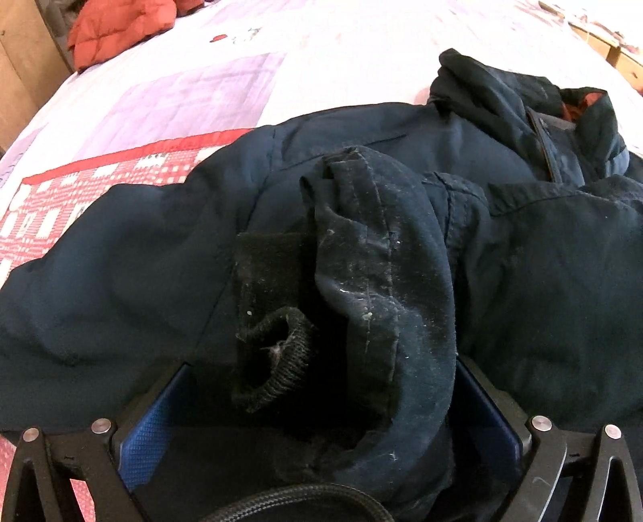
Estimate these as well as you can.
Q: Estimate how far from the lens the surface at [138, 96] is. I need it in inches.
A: Roughly 10 inches.
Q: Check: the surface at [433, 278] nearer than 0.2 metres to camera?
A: Yes
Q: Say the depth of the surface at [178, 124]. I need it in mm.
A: Close to 204 millimetres.
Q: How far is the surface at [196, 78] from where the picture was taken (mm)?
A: The camera is 240 millimetres from the surface at [196, 78].
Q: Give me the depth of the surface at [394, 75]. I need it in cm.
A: Approximately 21 centimetres.
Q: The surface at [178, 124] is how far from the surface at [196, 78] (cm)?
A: I'd say 10 centimetres.
